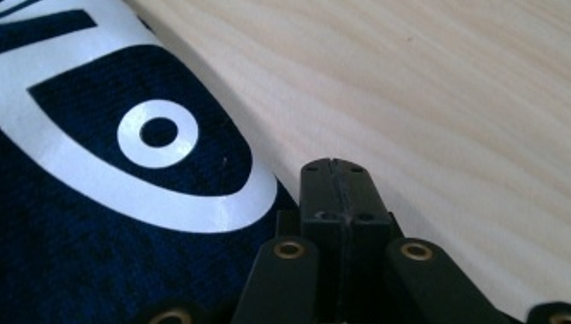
How far is the surface at (370, 40) from me, looking through this camera (centimetres)? Round it. Answer: 15
Is it the case that the surface at (427, 2) is closer to the camera than the surface at (183, 285)? Reply YES or NO. Answer: NO
The surface at (521, 152) from the surface at (183, 285), distance (centimetres)? Round it. Answer: 12
please estimate depth for the surface at (534, 131)
Report lengths in centimetres. Round it. Answer: 13
Can you tell how far the surface at (306, 68) is from the camera (centimetres)? Round it. Answer: 14
